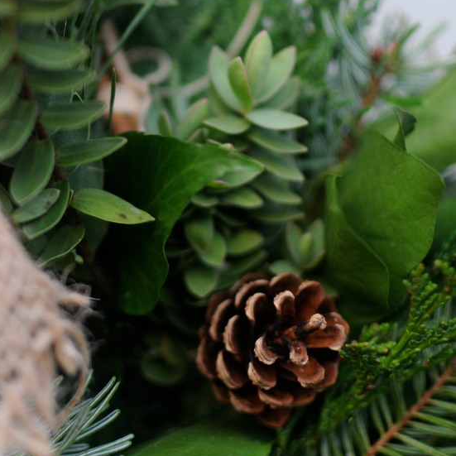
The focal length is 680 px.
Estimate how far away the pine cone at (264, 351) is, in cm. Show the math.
Edge pixels: (275, 275), (275, 428)
Physical size ≈ 6.1 cm
Size in the image = 428 - 275 = 153 px
Distance = focal length * physical size / size in the image = 680 * 6.1 / 153 = 27.1 cm
